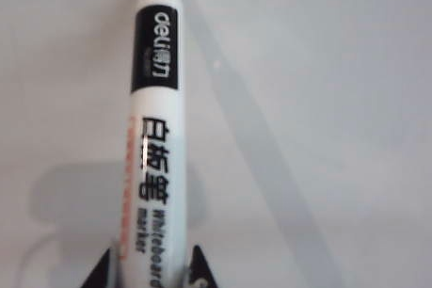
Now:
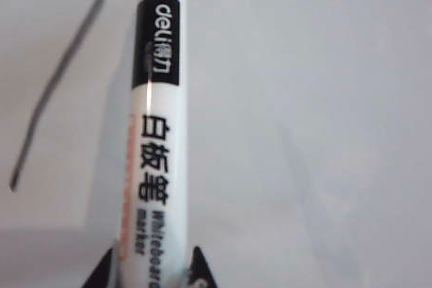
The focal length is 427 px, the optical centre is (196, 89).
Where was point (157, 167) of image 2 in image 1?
moved
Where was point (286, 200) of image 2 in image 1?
out of view
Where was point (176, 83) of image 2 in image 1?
moved
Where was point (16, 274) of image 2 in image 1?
[112, 164]
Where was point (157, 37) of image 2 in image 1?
moved
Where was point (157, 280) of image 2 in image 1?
moved
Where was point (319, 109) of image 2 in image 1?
out of view
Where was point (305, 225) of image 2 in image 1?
out of view
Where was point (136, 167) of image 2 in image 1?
moved
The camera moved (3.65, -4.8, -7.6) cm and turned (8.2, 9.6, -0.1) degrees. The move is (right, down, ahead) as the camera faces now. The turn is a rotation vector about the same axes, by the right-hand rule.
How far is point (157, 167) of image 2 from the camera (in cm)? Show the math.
Match in image 1: it moved, so can't triangulate
Depth ≈ 9.8 cm
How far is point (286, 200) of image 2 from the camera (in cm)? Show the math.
Match in image 1: out of view, so can't triangulate
Depth ≈ 19.1 cm
